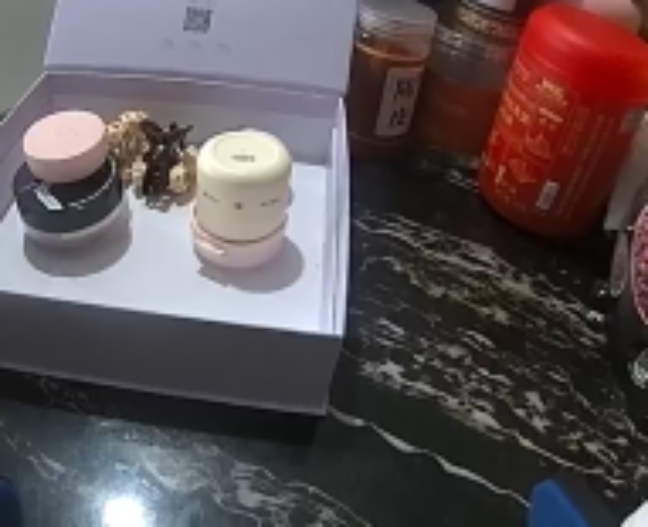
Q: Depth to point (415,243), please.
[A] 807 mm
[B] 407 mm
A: [B]
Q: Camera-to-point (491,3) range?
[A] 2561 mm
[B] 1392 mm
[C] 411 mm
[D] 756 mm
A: [C]
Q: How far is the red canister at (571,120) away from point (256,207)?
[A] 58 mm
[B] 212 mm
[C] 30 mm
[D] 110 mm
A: [B]
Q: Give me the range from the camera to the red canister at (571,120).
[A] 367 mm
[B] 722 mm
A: [A]
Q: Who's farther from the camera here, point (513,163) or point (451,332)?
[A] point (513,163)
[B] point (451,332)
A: [A]
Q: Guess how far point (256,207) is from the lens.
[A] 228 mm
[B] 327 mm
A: [B]
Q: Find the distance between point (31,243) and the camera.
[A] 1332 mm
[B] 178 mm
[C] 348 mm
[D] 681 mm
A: [C]
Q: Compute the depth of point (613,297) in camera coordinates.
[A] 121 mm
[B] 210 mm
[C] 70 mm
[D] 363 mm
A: [D]
